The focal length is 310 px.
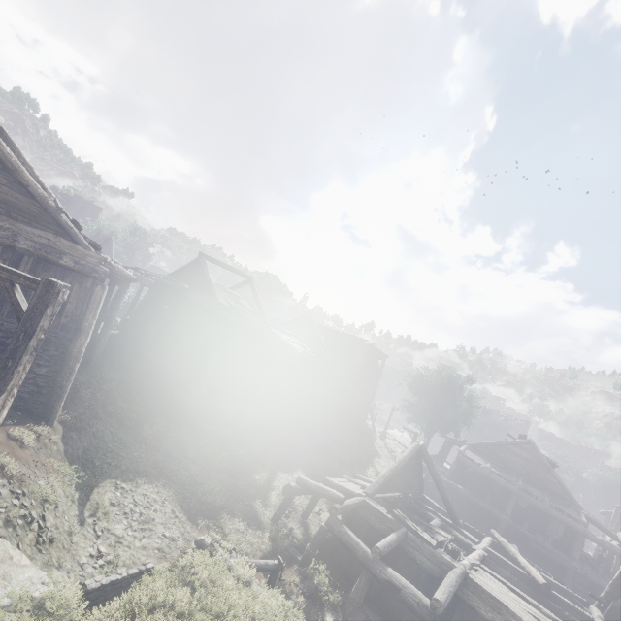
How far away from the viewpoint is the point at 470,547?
15289 millimetres

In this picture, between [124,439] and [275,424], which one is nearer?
[124,439]

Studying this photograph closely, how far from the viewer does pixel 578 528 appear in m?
22.0

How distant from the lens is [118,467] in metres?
12.4

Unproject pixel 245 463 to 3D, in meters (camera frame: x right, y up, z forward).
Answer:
(-3.75, -8.75, 17.78)

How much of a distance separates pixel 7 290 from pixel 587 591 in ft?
137

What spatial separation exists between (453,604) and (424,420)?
30808 mm

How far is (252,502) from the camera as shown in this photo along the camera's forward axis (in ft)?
48.7

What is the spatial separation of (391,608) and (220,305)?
1755 centimetres

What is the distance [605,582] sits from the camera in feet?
67.5

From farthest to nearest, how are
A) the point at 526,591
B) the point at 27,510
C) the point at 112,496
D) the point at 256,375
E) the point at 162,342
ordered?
the point at 256,375 → the point at 162,342 → the point at 526,591 → the point at 112,496 → the point at 27,510

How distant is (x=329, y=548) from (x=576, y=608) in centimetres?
1119

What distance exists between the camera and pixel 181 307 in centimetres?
2294

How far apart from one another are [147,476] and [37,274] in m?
8.70

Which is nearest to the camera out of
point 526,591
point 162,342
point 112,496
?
point 112,496

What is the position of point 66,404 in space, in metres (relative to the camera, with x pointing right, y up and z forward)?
(-9.46, -3.63, 12.03)

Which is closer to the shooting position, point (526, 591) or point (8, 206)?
point (8, 206)

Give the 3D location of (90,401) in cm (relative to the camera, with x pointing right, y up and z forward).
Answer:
(-939, -388, 1327)

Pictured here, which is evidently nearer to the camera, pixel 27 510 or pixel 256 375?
pixel 27 510

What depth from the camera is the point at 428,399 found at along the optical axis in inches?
1594

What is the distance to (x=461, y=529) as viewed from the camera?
56.4 ft

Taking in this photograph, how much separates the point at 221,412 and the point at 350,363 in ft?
59.5

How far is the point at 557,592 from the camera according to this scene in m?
15.9
